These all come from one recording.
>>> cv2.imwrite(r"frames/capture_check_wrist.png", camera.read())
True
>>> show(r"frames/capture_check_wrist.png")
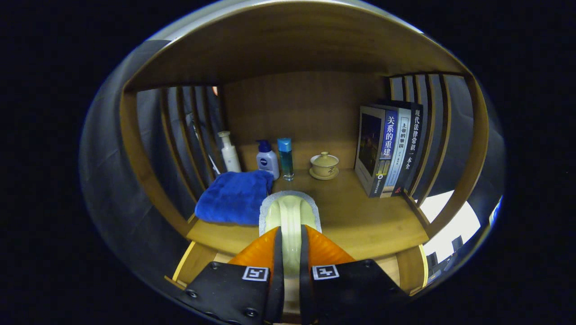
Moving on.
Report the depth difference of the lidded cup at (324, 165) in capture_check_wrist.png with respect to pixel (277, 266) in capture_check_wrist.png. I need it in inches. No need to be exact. 13 inches
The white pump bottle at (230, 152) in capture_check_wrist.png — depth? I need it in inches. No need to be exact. 17 inches
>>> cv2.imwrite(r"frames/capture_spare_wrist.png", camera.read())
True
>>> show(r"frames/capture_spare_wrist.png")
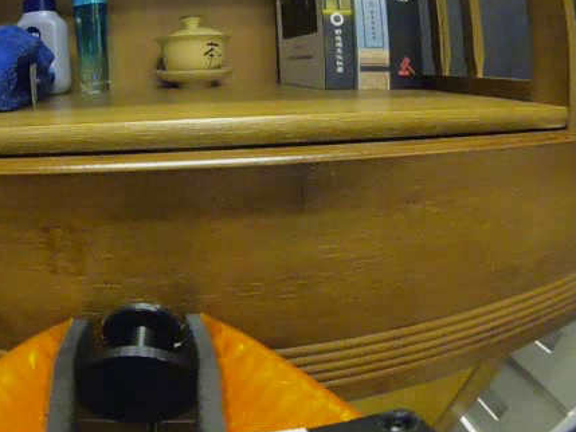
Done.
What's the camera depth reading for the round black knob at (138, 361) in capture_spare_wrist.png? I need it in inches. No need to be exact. 4 inches
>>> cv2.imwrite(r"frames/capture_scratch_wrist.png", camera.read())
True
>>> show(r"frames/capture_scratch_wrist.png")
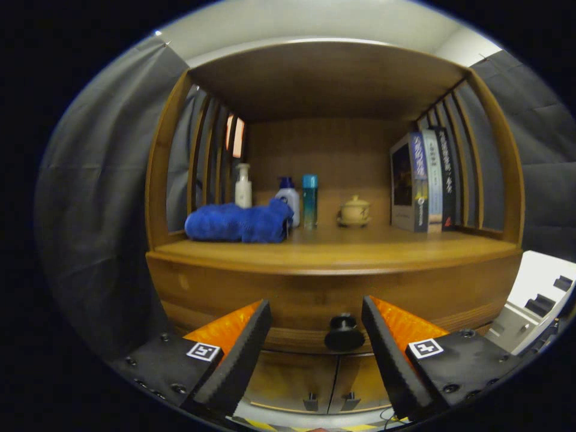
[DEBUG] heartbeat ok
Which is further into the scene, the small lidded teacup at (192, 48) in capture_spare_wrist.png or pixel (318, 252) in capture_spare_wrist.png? the small lidded teacup at (192, 48) in capture_spare_wrist.png
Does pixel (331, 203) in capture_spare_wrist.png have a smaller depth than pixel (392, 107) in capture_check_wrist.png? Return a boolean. true
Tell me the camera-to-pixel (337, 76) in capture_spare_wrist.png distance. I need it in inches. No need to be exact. 15 inches
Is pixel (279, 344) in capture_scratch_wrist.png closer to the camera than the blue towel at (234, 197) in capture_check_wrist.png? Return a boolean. true
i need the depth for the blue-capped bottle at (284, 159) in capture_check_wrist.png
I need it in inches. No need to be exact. 17 inches
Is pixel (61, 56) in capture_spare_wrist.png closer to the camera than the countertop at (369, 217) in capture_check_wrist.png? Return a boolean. false
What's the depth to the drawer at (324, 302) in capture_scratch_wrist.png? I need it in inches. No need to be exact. 7 inches
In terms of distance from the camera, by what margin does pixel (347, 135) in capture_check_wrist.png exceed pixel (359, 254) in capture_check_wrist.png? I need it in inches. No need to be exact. 10 inches
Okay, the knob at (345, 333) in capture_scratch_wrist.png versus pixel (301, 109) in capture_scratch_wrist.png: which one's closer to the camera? the knob at (345, 333) in capture_scratch_wrist.png
